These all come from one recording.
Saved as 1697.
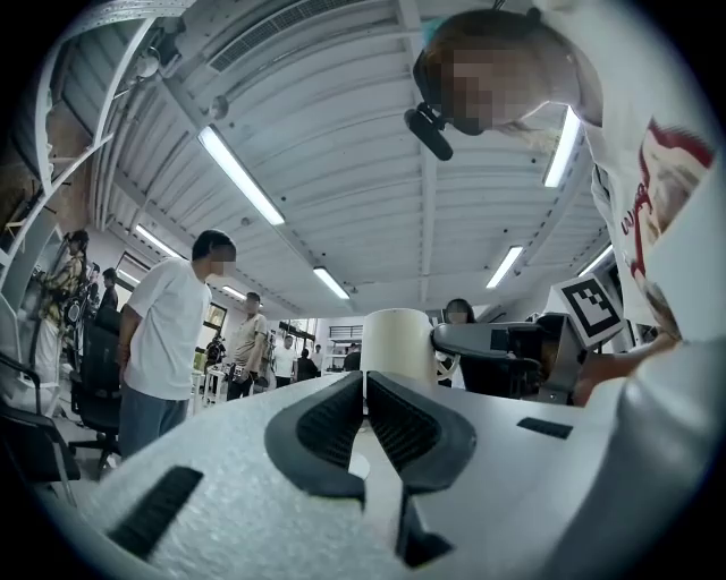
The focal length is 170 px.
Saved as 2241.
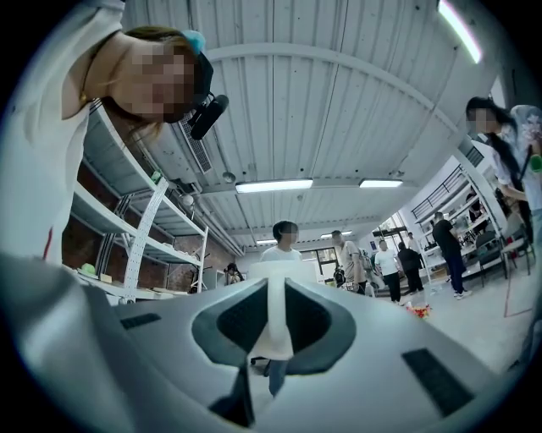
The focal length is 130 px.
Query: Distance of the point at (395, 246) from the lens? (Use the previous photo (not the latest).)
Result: That's 2.72 m.
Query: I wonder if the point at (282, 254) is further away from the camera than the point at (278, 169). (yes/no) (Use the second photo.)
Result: no
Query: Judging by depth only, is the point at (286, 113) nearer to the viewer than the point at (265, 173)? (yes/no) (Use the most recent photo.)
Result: yes
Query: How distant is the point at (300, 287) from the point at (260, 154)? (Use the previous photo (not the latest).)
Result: Best guess: 3.09 m.
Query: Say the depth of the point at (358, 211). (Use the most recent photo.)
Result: It's about 3.71 m away.
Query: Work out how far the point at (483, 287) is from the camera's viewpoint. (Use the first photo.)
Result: I'd say 3.84 m.
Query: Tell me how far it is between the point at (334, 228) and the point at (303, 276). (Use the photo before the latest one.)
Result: The distance is about 1.64 m.
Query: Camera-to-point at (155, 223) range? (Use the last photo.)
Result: That's 1.39 m.
